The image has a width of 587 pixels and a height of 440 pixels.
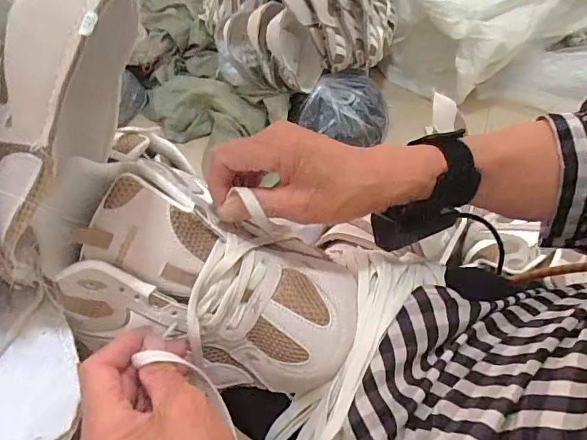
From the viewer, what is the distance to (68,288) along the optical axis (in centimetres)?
27.6

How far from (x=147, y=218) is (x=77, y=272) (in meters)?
0.053

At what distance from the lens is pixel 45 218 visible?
309mm

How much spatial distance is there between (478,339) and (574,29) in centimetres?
126.8

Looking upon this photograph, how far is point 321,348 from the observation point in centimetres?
29.8

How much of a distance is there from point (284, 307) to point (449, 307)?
0.111 meters

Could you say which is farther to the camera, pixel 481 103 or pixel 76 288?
pixel 481 103

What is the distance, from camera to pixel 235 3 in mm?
1174

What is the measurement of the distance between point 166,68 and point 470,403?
1277 millimetres

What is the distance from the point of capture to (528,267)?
559 mm

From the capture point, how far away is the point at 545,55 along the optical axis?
1.132 m

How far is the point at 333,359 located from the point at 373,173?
0.423 ft

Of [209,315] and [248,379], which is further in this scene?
[248,379]

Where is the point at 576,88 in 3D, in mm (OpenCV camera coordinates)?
(708, -330, 1102)

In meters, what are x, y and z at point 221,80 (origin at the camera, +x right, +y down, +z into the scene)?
(-0.197, -0.380, 1.194)

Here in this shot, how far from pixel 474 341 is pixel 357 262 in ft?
0.331

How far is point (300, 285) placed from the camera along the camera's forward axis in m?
0.307

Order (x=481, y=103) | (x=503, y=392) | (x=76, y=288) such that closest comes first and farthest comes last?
(x=503, y=392)
(x=76, y=288)
(x=481, y=103)

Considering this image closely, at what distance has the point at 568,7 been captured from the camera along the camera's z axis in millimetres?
1124

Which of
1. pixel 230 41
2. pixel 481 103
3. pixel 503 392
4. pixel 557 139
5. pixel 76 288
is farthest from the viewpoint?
pixel 481 103

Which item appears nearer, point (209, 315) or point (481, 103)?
point (209, 315)

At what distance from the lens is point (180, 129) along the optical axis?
3.784 feet

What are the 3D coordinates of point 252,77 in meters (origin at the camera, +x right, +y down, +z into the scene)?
(-0.103, -0.365, 1.123)
